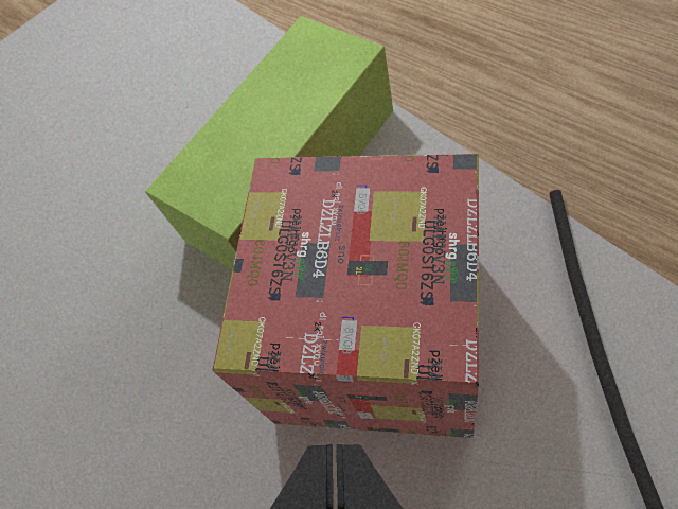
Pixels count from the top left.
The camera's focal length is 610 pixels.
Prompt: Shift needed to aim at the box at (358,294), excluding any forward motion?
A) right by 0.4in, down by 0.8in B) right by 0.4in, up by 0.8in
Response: B

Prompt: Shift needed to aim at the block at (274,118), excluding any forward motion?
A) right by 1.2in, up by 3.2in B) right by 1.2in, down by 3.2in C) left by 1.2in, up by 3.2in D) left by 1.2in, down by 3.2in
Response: C

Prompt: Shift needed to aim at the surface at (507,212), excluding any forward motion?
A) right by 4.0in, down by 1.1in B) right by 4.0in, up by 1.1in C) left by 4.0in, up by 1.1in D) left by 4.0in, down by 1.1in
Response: B

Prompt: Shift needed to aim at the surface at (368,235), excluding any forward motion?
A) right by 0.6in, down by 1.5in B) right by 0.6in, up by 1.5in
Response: B

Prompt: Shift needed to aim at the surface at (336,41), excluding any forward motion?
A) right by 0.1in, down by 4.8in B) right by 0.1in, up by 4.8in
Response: B

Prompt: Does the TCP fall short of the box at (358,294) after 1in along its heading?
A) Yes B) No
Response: A

